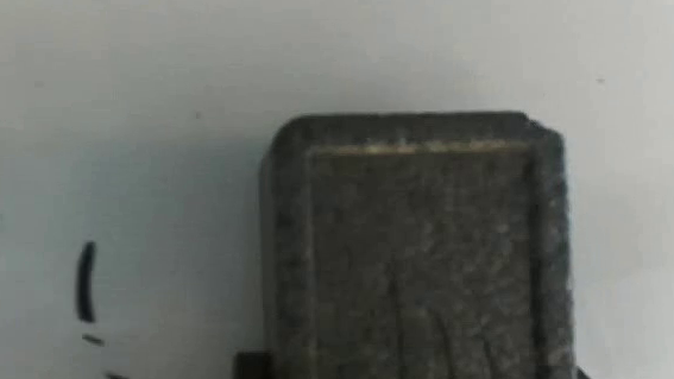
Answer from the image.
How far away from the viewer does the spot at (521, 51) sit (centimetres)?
18.8 centimetres.
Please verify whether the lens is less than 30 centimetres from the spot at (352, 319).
Yes.
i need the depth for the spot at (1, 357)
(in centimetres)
16.0 centimetres.
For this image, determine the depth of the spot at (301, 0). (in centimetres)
18.1 centimetres.
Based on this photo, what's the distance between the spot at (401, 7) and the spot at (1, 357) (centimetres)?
10.6 centimetres.
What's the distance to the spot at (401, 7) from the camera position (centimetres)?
18.5 centimetres.
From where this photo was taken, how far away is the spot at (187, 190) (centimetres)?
17.1 centimetres.
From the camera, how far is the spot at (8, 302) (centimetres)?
16.1 centimetres.
